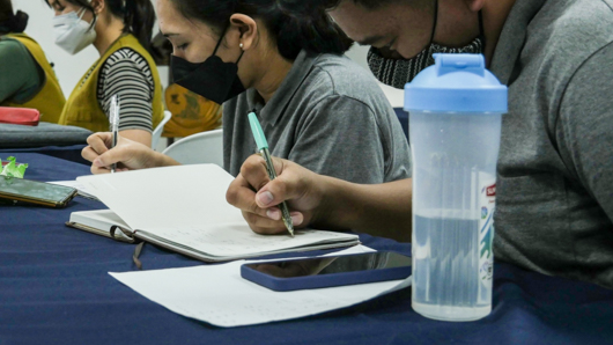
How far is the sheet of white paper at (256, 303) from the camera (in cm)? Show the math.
Opposite edges: (117, 281), (410, 281)
Actual size ≈ 25.5 cm
Size in pixels = 410 - 117 = 293 px
Focal length ≈ 830 px
Depth = focal length * actual size / size in pixels = 830 * 25.5 / 293 = 72.2 cm
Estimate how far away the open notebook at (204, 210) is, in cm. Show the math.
Opposite edges: (73, 183), (357, 241)
Actual size ≈ 37.1 cm
Size in pixels = sqrt((357 - 73)^2 + (241 - 183)^2) = 290 px
Depth = focal length * actual size / size in pixels = 830 * 37.1 / 290 = 106.2 cm
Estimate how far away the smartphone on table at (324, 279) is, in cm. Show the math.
Opposite edges: (245, 279), (410, 265)
Actual size ≈ 15.4 cm
Size in pixels = sqrt((410 - 245)^2 + (279 - 265)^2) = 166 px
Depth = focal length * actual size / size in pixels = 830 * 15.4 / 166 = 77.0 cm
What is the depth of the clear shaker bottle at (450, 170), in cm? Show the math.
Opposite edges: (455, 54), (455, 322)
Actual size ≈ 20.5 cm
Size in pixels = 322 - 54 = 268 px
Depth = focal length * actual size / size in pixels = 830 * 20.5 / 268 = 63.5 cm
